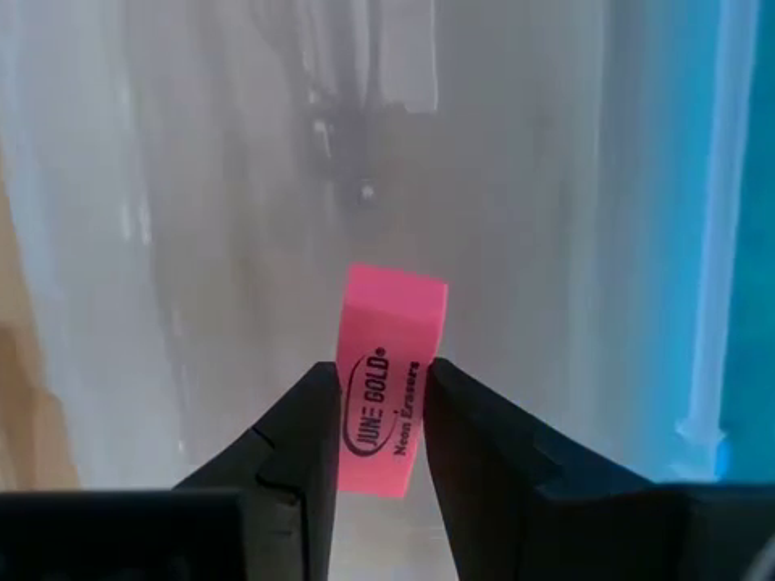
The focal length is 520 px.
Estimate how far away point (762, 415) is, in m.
0.137
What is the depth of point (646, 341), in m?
0.134
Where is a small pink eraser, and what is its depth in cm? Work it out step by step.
Pixel: (388, 380)
Opposite edges: (361, 492), (400, 271)
Size in pixels = √((400 - 361)² + (492 - 271)²) = 224 px
Actual size ≈ 4.5 cm
Depth = focal length · actual size / size in pixels = 520 · 4.5 / 224 = 10.4 cm
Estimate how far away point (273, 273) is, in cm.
13.9
